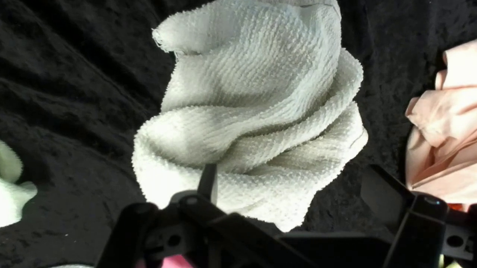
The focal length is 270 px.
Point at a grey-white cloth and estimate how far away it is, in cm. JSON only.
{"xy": [253, 97], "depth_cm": 20.3}
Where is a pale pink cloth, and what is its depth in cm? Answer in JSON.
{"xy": [454, 130], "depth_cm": 25.4}
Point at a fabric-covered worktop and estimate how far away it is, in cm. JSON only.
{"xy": [75, 97], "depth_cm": 24.7}
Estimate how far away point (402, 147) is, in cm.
30.1
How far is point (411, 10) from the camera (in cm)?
24.6
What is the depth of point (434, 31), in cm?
25.5
